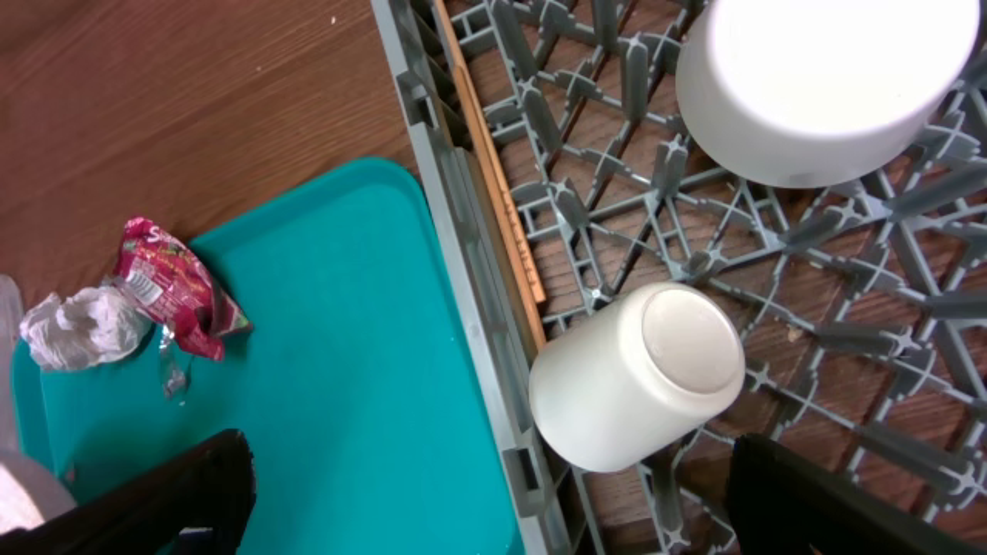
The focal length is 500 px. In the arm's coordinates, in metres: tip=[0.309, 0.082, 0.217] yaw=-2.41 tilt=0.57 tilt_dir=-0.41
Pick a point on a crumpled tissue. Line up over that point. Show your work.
Crumpled tissue: pixel (77, 327)
Spot straight below the gripper: (565, 382)
Offset right in the picture: about -0.382 m
Offset up in the picture: about 0.019 m
Picture right, in the arm's axes = (cos(yaw), sin(yaw)) = (cos(-2.41), sin(-2.41)) = (-0.744, -0.668)
Picture up, in the arm's axes = (-sin(yaw), cos(yaw)) = (0.668, -0.744)
Move = offset right * picture right + offset up * picture up = -0.382 * (-0.744, -0.668) + 0.019 * (0.668, -0.744) = (0.297, 0.241) m
Target = tip + move = (0.309, 0.082) + (0.297, 0.241) = (0.606, 0.323) m
Length of the move = sqrt(0.297^2 + 0.241^2) = 0.382 m
Lined up before the move (within 0.02 m)? 0.382 >= 0.02, so no
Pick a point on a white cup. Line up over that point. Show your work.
White cup: pixel (640, 378)
Spot straight below the gripper: (565, 382)
Offset right in the picture: about 0.031 m
Offset up in the picture: about 0.004 m
Picture right, in the arm's axes = (cos(yaw), sin(yaw)) = (cos(-2.41), sin(-2.41)) = (-0.744, -0.668)
Picture up, in the arm's axes = (-sin(yaw), cos(yaw)) = (0.668, -0.744)
Move = offset right * picture right + offset up * picture up = 0.031 * (-0.744, -0.668) + 0.004 * (0.668, -0.744) = (-0.020, -0.024) m
Target = tip + move = (0.309, 0.082) + (-0.020, -0.024) = (0.289, 0.058) m
Length of the move = sqrt((-0.020)^2 + (-0.024)^2) = 0.031 m
Lined up before the move (within 0.02 m)? 0.031 >= 0.02, so no
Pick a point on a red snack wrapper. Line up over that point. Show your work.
Red snack wrapper: pixel (170, 285)
Spot straight below the gripper: (565, 382)
Offset right in the picture: about -0.307 m
Offset up in the picture: about 0.051 m
Picture right, in the arm's axes = (cos(yaw), sin(yaw)) = (cos(-2.41), sin(-2.41)) = (-0.744, -0.668)
Picture up, in the arm's axes = (-sin(yaw), cos(yaw)) = (0.668, -0.744)
Move = offset right * picture right + offset up * picture up = -0.307 * (-0.744, -0.668) + 0.051 * (0.668, -0.744) = (0.262, 0.167) m
Target = tip + move = (0.309, 0.082) + (0.262, 0.167) = (0.571, 0.249) m
Length of the move = sqrt(0.262^2 + 0.167^2) = 0.311 m
Lined up before the move (within 0.02 m)? 0.311 >= 0.02, so no
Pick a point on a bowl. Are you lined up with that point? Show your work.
Bowl: pixel (808, 85)
Spot straight below the gripper: (565, 382)
Offset right in the picture: about 0.100 m
Offset up in the picture: about 0.124 m
Picture right, in the arm's axes = (cos(yaw), sin(yaw)) = (cos(-2.41), sin(-2.41)) = (-0.744, -0.668)
Picture up, in the arm's axes = (-sin(yaw), cos(yaw)) = (0.668, -0.744)
Move = offset right * picture right + offset up * picture up = 0.100 * (-0.744, -0.668) + 0.124 * (0.668, -0.744) = (0.008, -0.159) m
Target = tip + move = (0.309, 0.082) + (0.008, -0.159) = (0.317, -0.077) m
Length of the move = sqrt(0.008^2 + (-0.159)^2) = 0.159 m
Lined up (within 0.02 m)? 0.159 >= 0.02, so no
